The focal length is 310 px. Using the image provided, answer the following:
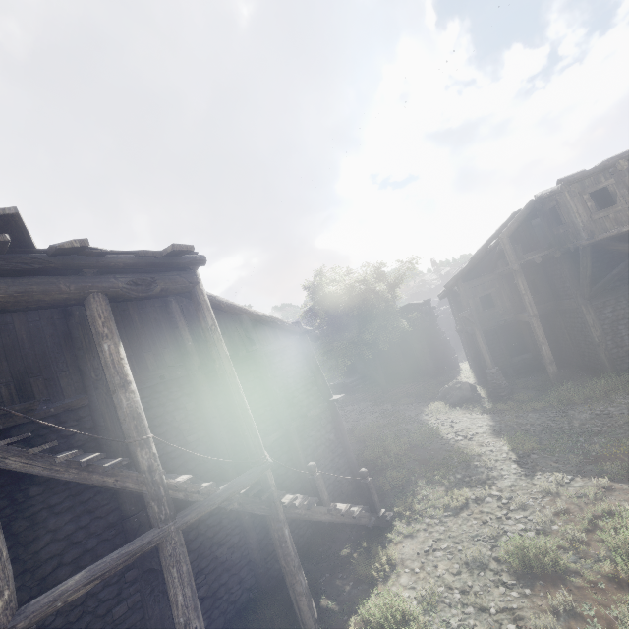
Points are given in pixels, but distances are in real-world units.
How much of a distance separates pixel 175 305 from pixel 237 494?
566cm

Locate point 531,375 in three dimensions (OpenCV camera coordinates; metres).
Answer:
(13.08, 3.71, 18.98)

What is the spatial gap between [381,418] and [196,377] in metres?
13.0

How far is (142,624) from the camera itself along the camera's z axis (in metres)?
6.87

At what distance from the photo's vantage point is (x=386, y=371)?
31.1m

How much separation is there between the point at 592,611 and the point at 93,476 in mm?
9173

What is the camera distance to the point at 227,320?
10906mm

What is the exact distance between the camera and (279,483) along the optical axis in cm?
1018

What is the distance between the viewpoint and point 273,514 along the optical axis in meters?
7.40

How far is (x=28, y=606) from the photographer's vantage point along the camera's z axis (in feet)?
14.8

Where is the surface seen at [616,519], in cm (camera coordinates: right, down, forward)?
(701, 475, 729)

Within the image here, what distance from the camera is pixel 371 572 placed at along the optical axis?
8109 millimetres

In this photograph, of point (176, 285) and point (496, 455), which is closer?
point (176, 285)

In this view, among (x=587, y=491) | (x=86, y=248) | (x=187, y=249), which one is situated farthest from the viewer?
(x=587, y=491)

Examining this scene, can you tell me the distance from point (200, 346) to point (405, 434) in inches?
430

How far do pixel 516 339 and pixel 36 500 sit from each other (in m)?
26.5

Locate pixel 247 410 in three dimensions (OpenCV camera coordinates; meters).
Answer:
(-1.67, 2.37, 7.79)

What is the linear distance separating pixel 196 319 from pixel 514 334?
22.7 metres

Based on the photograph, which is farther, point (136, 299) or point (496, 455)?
point (496, 455)

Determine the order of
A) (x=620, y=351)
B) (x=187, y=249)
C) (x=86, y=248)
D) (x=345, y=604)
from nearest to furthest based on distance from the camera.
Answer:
1. (x=86, y=248)
2. (x=187, y=249)
3. (x=345, y=604)
4. (x=620, y=351)

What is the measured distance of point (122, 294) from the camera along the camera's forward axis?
675 centimetres

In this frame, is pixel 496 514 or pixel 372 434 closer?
pixel 496 514

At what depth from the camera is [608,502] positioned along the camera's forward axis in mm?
7938
